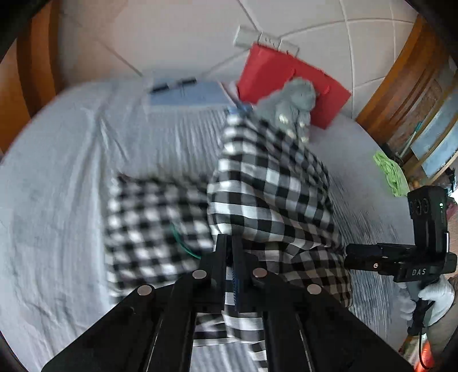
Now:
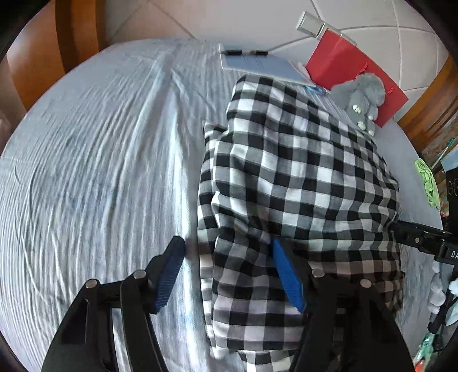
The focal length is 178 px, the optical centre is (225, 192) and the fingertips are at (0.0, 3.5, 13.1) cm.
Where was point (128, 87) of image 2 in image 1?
[69, 141]
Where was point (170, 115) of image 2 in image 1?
[93, 168]
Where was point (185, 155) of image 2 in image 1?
[101, 204]
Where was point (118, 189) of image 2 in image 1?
[62, 231]
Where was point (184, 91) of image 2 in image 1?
[107, 142]
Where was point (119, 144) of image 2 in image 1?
[61, 196]
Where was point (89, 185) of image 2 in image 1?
[47, 228]
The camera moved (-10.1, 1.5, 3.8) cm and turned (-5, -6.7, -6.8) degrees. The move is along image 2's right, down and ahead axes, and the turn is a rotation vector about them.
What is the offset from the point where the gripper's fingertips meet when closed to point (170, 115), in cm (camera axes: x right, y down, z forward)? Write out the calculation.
Same point in image 1: (93, 168)
Lens distortion: too large to triangulate
Depth ≈ 19.4 cm
Right of the camera ≈ -6.6 cm
Down from the camera ≈ -9.3 cm
Offset = (right, down, depth) − fingertips = (-6.6, -9.3, 19.4) − (0.0, 3.5, 13.1) = (-6.6, -12.8, 6.3) cm
Between the fingers? no
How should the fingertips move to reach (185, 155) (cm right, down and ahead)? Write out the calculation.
Same point in image 1: (101, 204)
Lens distortion: too large to triangulate
Depth ≈ 17.5 cm
Right of the camera = (x − centre x) × depth / focal length = (185 − 225) × 17.5 / 178 = -3.9 cm
Down from the camera = (y − centre y) × depth / focal length = (155 − 192) × 17.5 / 178 = -3.6 cm
Offset = (right, down, depth) − fingertips = (-3.9, -3.6, 17.5) − (0.0, 3.5, 13.1) = (-3.9, -7.1, 4.4) cm
Between the fingers? no
